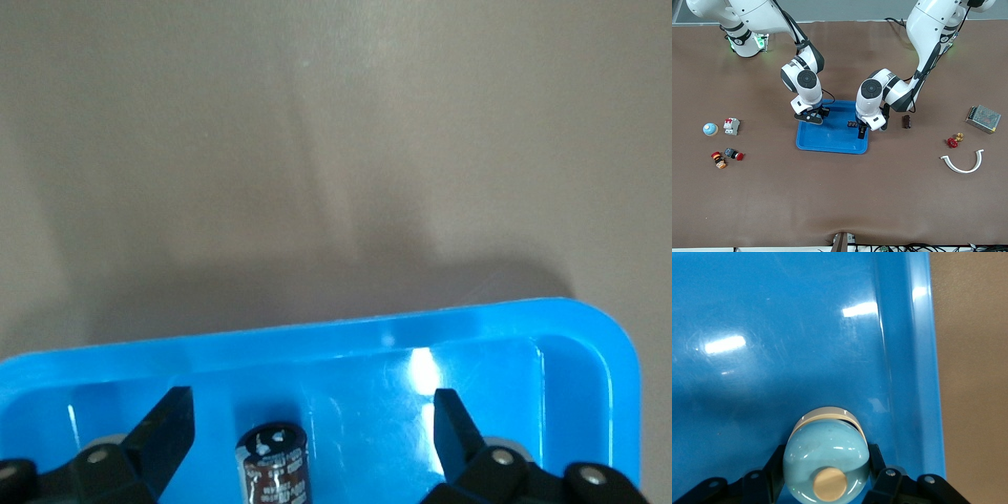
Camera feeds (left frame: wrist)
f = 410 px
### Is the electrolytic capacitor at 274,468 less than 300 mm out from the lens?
Yes.

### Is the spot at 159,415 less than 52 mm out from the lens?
No.

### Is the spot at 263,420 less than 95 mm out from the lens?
No.

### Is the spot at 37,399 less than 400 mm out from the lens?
Yes.

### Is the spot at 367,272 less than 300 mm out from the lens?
Yes.

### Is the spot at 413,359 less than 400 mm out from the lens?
Yes.

